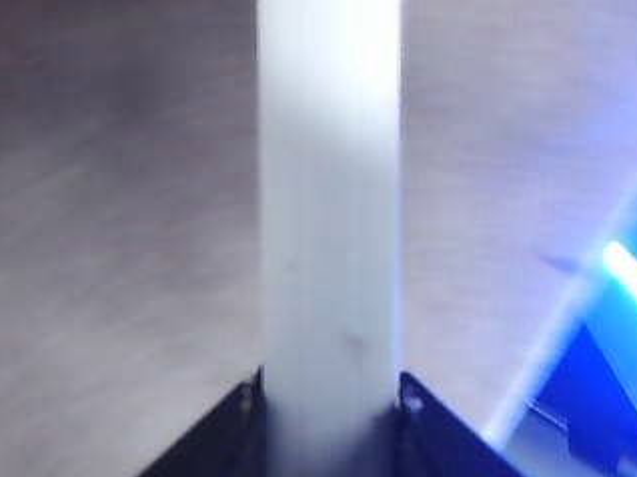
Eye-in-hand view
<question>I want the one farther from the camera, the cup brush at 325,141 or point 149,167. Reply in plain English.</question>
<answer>Of the pair the cup brush at 325,141 and point 149,167, the one farther out is point 149,167.</answer>
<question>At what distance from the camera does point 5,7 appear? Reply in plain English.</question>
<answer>Point 5,7 sits 212 mm from the camera.</answer>
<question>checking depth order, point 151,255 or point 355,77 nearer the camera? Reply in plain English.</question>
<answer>Between point 151,255 and point 355,77, the one more in the foreground is point 355,77.</answer>
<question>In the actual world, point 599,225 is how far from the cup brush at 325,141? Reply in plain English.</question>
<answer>Between point 599,225 and the cup brush at 325,141, the distance is 125 mm.</answer>
